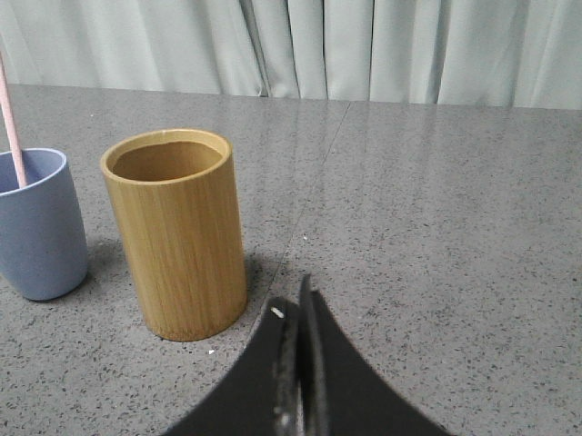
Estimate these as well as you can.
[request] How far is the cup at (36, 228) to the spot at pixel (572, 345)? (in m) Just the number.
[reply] 0.381
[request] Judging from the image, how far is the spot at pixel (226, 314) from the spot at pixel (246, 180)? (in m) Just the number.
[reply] 0.233
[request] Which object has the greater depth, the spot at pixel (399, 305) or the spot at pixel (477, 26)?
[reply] spot at pixel (477, 26)
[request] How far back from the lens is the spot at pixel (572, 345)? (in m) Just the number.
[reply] 0.305
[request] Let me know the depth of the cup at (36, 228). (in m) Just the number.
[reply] 0.324
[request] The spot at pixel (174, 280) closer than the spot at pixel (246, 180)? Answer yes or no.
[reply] Yes.
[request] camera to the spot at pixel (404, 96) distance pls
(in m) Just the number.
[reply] 0.739
